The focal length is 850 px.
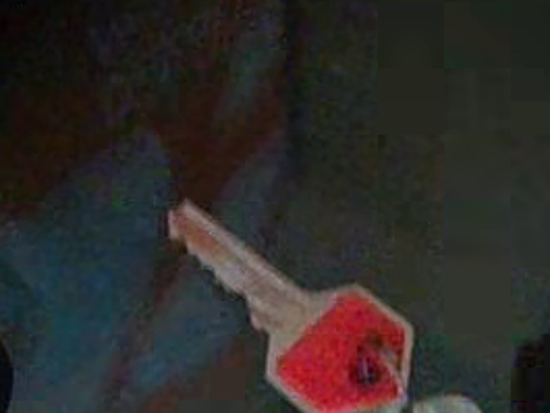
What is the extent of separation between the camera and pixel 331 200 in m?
0.156

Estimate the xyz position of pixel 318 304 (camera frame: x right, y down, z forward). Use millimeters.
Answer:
(7, 17, 142)

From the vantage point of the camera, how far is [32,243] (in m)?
0.160

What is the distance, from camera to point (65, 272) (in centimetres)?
15.6

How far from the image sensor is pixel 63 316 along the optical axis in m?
0.152

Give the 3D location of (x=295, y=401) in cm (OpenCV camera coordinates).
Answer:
(0.3, 3.2, 13.6)

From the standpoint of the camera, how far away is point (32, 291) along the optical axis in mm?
155

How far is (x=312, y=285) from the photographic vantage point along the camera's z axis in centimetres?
15.0

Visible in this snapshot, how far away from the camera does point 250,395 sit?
0.140 m

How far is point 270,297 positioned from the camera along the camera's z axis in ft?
0.473

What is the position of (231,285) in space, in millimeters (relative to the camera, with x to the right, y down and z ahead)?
(-8, 14, 148)

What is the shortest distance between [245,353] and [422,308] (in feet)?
0.101

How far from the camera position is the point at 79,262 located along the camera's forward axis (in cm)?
15.7
